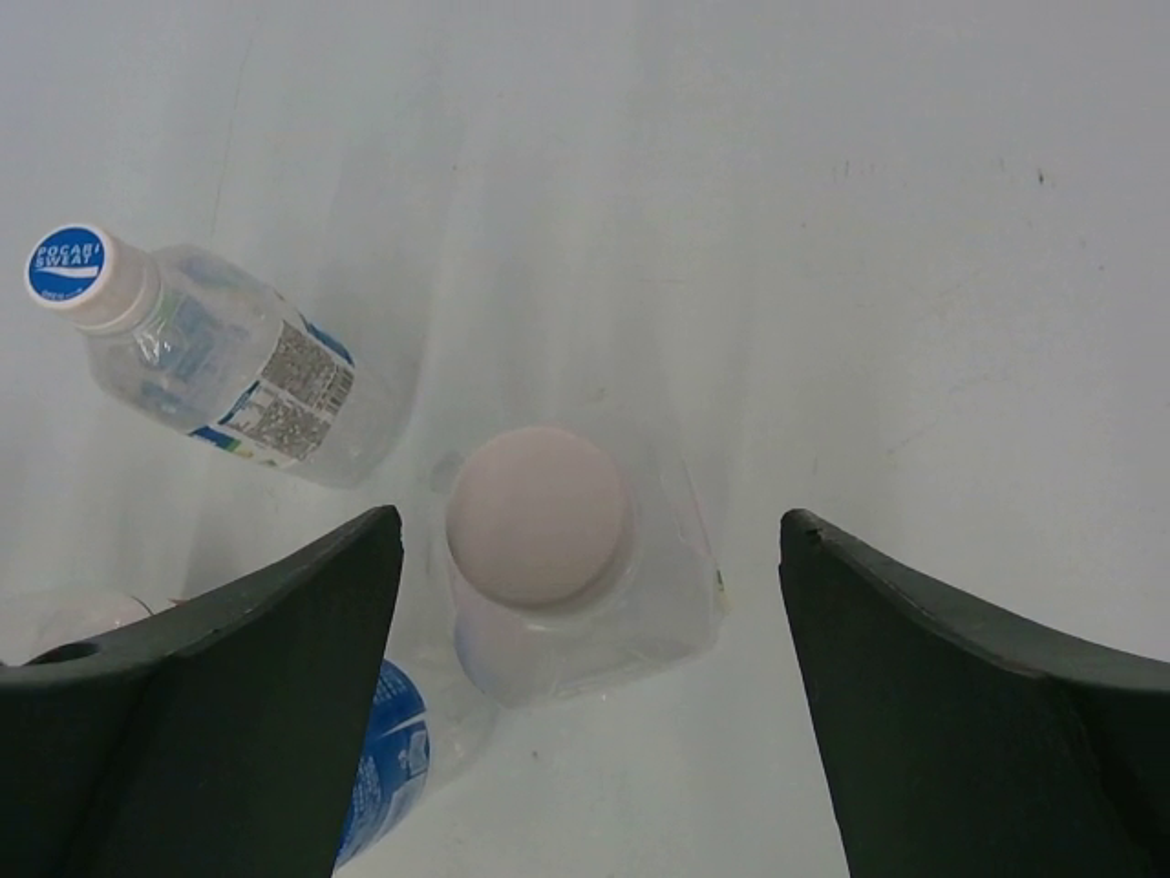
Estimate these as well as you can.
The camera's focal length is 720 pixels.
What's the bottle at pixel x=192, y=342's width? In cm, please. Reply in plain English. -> I'd say 6.3 centimetres.
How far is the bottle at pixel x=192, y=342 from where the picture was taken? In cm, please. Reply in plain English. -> Maybe 24.5 centimetres.
